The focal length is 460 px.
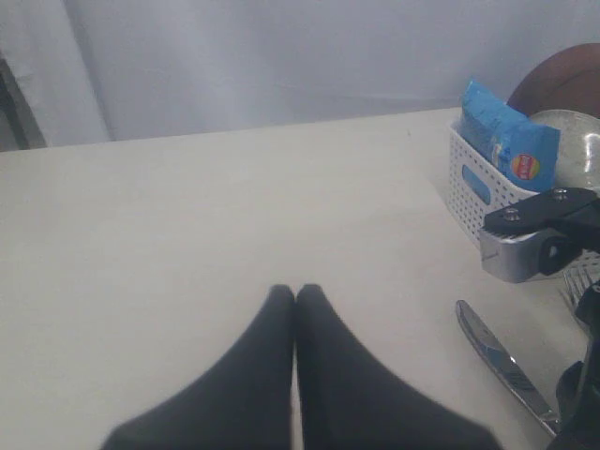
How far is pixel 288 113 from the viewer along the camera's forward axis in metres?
0.97

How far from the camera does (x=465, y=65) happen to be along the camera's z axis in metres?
0.95

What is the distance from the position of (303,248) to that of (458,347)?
6.27 inches

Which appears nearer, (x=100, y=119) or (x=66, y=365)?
(x=66, y=365)

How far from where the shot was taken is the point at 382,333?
34.1 centimetres

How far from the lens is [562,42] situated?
92.4 cm

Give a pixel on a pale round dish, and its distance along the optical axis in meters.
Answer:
(576, 149), 0.339 meters

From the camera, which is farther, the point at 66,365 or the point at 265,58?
the point at 265,58

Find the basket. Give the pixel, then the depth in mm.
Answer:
(478,187), 376 mm

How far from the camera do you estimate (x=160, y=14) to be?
79.7 cm

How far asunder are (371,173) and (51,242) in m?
0.35

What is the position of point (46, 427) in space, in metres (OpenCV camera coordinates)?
(-0.157, 0.140, 0.291)

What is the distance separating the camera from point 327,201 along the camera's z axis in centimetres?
49.4

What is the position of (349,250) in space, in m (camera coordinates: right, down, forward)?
(0.047, 0.043, 0.423)

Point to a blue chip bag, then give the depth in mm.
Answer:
(510, 140), 322 mm

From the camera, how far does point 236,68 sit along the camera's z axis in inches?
34.98

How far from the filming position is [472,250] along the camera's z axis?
414 millimetres

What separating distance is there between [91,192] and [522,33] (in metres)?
0.84

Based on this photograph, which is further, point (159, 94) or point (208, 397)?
point (159, 94)

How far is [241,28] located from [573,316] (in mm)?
719
